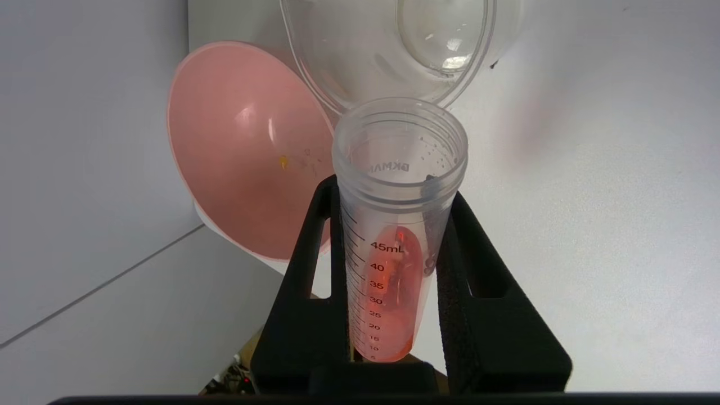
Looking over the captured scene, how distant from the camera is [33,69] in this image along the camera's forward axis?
22.7cm

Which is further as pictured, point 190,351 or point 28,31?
point 190,351

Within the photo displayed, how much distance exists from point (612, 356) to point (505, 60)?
224mm

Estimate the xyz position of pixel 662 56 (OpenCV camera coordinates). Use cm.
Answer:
(15.2, -7.1, 17.8)

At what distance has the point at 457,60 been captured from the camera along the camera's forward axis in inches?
8.73

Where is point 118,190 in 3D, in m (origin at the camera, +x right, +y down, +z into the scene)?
(-0.212, -0.008, 0.320)

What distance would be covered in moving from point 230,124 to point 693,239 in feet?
1.02

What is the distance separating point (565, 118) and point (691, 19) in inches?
2.57

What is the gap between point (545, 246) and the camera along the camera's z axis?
24.9 centimetres

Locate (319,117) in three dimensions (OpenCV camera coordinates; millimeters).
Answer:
(-28, -62, 277)

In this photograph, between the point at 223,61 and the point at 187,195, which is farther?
the point at 187,195

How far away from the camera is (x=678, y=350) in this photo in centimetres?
23.6

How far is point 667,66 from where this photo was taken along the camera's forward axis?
17.9 cm

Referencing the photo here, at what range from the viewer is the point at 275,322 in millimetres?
73

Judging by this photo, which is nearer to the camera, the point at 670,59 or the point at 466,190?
the point at 670,59

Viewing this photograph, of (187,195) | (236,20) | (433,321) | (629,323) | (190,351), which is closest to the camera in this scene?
(629,323)

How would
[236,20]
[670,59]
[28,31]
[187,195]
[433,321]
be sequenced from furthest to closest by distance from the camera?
[187,195]
[433,321]
[236,20]
[28,31]
[670,59]

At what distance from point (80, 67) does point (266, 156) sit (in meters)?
0.14

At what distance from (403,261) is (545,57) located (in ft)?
0.54

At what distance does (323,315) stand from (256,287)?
25.28 inches

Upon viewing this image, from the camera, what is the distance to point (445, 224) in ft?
0.34

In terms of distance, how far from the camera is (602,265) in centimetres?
23.6

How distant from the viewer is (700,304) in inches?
8.58
